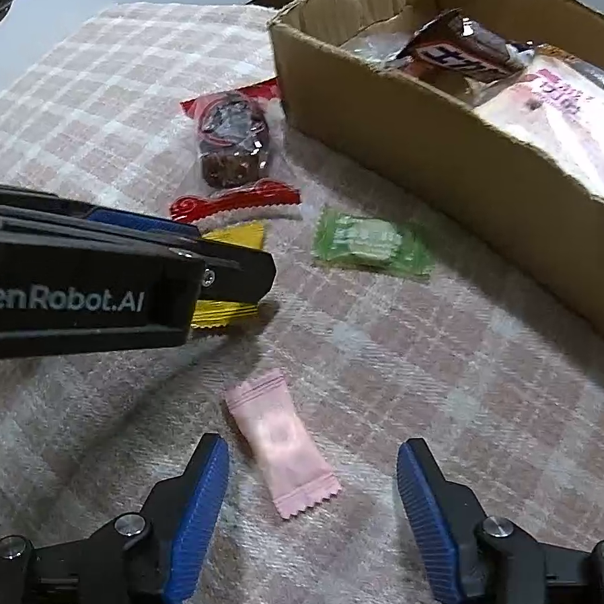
Query: The pink candy: how long? Use a full sentence.
Result: Measured along its longest side, the pink candy is about 5.0 cm.
Query: From this photo, how wide is the pink candy? Use a full sentence.
Result: From the image, the width of the pink candy is estimated at 2.1 cm.
